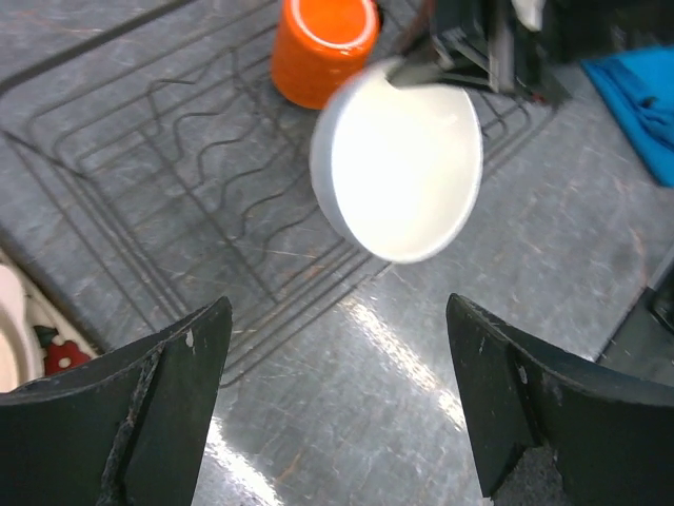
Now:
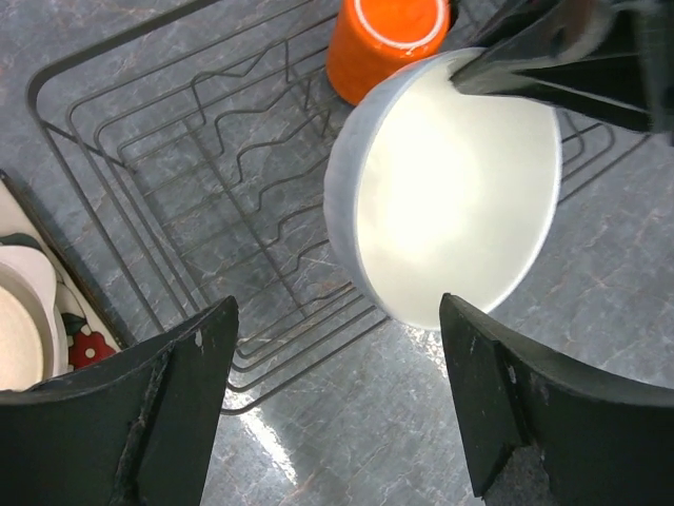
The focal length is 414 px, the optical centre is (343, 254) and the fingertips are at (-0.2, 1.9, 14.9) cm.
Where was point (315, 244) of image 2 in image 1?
[278, 236]
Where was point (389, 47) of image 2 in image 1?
[328, 49]
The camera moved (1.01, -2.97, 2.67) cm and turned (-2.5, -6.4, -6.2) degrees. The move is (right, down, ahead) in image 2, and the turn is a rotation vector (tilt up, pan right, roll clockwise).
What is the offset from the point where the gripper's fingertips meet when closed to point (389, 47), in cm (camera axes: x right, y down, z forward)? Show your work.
Same point in image 1: (328, 49)
Lens distortion: small
Without the rotation = (328, 49) rotated by (2.5, 6.4, 6.2) degrees = (398, 27)
Parallax in y = 27 − 47 = -20 px
Pixels from centre = 27 − 254 = -227 px
Depth = (focal length × move down − pixels from centre × move ahead) ÷ parallax = (414 × (-2.97) − (-227) × 2.67) ÷ (-20) = (-1229.58 − (-606.09)) ÷ (-20) = -623.49 ÷ (-20) = 31.2 cm
Right of the camera = (x − centre x) × depth ÷ focal length = (389 − 343) × 31.2 ÷ 414 = 3.5 cm
Down from the camera = (y − centre y) × depth ÷ focal length = (47 − 254) × 31.2 ÷ 414 = -15.6 cm
Offset = (right, down, depth) − fingertips = (3.5, -15.6, 31.2) − (-0.2, 1.9, 14.9) = (3.7, -17.5, 16.3) cm
Between the fingers? no
